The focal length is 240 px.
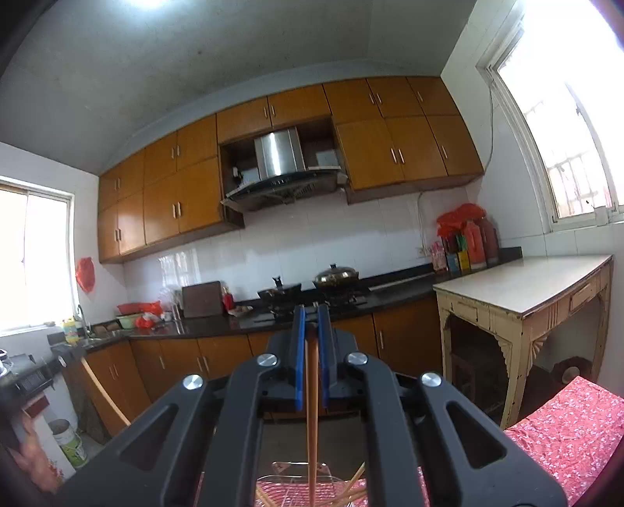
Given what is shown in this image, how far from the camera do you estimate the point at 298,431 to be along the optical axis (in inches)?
48.84

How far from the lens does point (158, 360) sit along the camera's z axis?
1.418m

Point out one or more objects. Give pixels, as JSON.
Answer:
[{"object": "red floral tablecloth", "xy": [566, 429]}, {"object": "wire holder", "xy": [296, 478]}]

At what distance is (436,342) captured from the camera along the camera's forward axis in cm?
125.7

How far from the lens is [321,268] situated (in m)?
1.897

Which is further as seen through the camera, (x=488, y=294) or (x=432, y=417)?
(x=488, y=294)

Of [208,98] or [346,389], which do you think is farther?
[208,98]

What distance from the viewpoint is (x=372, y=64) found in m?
1.540

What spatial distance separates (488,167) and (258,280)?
2074 millimetres

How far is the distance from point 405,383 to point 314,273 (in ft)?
6.008

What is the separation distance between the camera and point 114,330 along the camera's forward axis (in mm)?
1676

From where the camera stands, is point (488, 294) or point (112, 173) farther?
point (112, 173)

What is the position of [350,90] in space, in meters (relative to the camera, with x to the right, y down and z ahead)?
(0.304, -1.288, 1.543)

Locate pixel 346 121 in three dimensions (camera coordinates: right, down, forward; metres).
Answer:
(0.259, -0.970, 1.539)

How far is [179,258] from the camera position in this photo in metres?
2.026

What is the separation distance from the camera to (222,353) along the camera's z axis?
4.490 ft

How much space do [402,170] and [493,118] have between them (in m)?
0.841

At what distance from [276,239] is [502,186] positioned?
1835 mm
